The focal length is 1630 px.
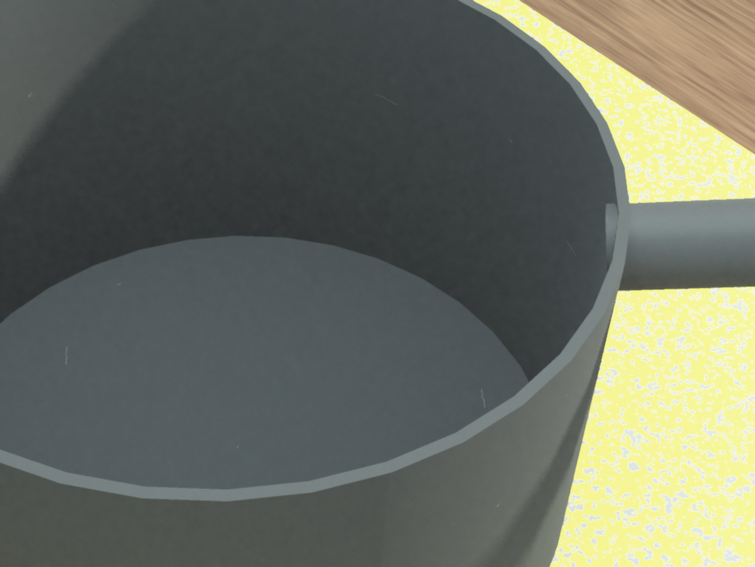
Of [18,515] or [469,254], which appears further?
[469,254]

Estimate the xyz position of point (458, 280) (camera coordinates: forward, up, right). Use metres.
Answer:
(0.523, 0.001, 0.026)

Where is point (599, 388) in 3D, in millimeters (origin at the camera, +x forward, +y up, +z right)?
(510, -33, 70)

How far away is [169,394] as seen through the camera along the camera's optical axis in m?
0.497

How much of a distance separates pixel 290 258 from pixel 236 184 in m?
0.031

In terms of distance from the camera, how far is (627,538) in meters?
0.470

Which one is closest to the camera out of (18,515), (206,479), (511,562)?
(18,515)

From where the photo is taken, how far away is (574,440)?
0.406 meters

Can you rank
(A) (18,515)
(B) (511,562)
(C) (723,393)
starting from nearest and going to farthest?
(A) (18,515), (B) (511,562), (C) (723,393)

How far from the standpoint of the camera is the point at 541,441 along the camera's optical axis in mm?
376

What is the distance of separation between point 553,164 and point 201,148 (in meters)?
0.124

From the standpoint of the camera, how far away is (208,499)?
333mm

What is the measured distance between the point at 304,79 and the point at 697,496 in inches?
6.80

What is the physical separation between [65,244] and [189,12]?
89 millimetres

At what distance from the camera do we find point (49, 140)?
1.612 ft

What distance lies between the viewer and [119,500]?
13.18 inches

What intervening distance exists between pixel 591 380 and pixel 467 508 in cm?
5.2

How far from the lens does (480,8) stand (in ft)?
1.491

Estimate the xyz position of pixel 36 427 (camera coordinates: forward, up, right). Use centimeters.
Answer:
(48.6, -4.3, -10.2)

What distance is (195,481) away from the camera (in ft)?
1.556

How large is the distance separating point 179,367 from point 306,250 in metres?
0.065

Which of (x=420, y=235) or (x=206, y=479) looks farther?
(x=420, y=235)
